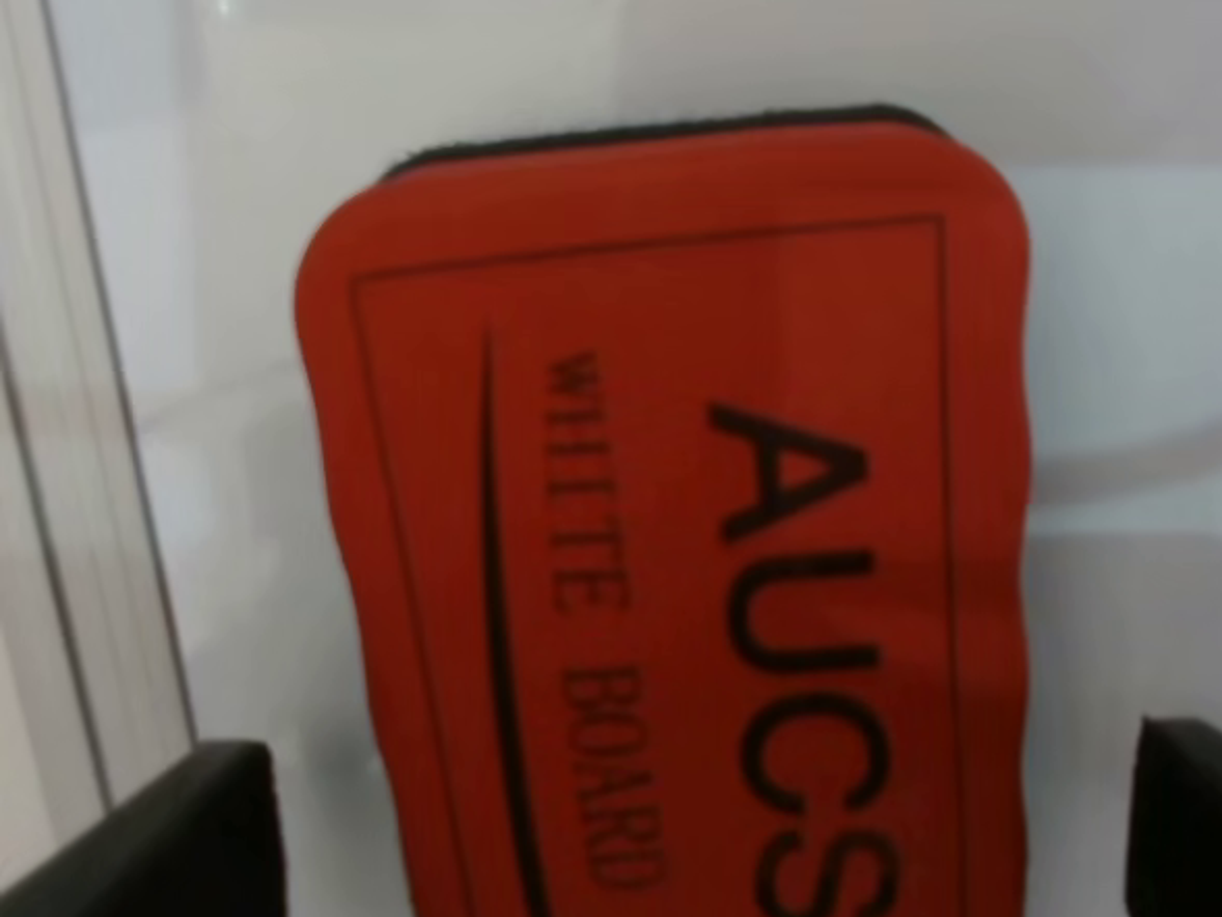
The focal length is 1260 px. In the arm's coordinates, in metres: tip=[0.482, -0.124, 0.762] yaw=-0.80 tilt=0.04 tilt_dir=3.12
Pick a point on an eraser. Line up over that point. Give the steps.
Eraser: pixel (664, 536)
Spot straight below the gripper: (695, 788)
Offset right in the image ≈ -0.003 m
Offset up in the image ≈ 0.028 m
Image right, in the arm's axes = (cos(yaw), sin(yaw)) = (cos(-0.80), sin(-0.80)) = (0.697, -0.717)
Image up, in the arm's axes = (-sin(yaw), cos(yaw)) = (0.717, 0.697)
Move = offset right * image right + offset up * image up = -0.003 * (0.697, -0.717) + 0.028 * (0.717, 0.697) = (0.018, 0.022) m
Target = tip + move = (0.482, -0.124) + (0.018, 0.022) = (0.500, -0.102) m
Distance to move = sqrt(0.018^2 + 0.022^2) = 0.028 m
Lined up already (within 0.02 m)? 0.028 >= 0.02, so no
